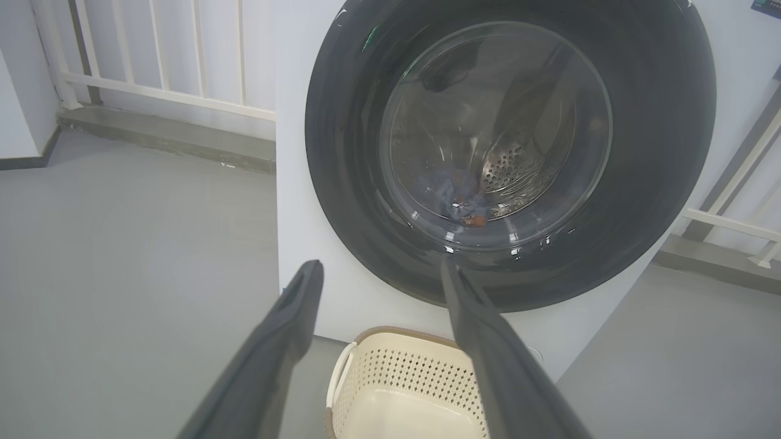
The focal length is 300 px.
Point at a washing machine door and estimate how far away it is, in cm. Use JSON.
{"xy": [341, 152], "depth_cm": 40.7}
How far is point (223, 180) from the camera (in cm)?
120.1
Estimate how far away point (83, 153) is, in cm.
121.1
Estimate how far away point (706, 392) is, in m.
0.704
